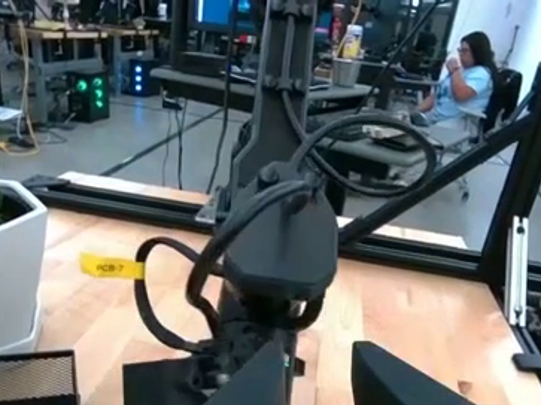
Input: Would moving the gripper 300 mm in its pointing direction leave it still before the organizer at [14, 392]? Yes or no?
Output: No.
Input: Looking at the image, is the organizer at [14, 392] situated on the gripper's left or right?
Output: Left for the organizer at [14, 392].
